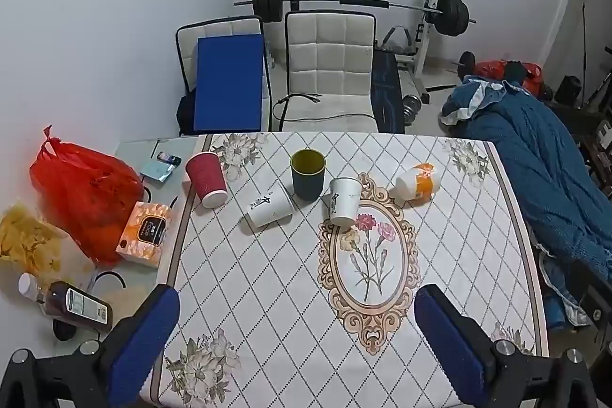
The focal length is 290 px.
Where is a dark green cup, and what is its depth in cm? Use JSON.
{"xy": [307, 174], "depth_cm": 57.6}
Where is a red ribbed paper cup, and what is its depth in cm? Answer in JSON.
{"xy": [205, 180], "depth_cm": 63.2}
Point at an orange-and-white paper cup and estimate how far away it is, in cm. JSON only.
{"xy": [418, 181], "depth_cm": 60.6}
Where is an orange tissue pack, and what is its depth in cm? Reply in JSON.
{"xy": [144, 228], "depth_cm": 58.4}
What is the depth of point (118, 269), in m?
0.59
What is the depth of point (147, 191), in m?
0.71
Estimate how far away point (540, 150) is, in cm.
123.1
